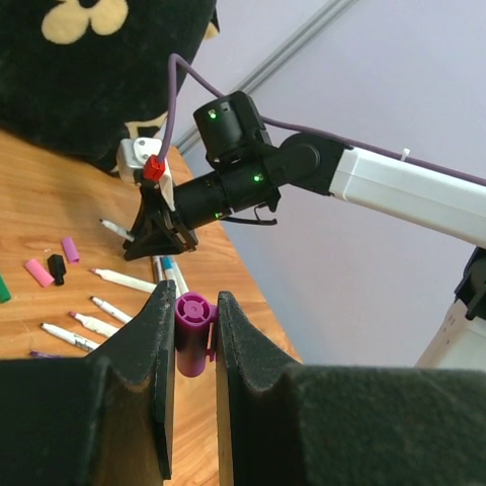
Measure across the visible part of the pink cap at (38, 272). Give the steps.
Physical span ≈ 3.2 cm
Edges: (27, 261), (50, 284)
Apparent span = √((50 − 27)² + (284 − 261)²) = 33 px
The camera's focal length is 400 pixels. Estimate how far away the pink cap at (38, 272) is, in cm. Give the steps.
Depth = focal length × physical span / apparent span = 400 × 3.2 / 33 = 38.8 cm
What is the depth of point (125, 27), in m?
0.44
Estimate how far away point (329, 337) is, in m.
0.84
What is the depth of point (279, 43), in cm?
90.5
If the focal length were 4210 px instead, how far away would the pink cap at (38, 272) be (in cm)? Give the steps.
Depth = focal length × physical span / apparent span = 4210 × 3.2 / 33 = 408.2 cm
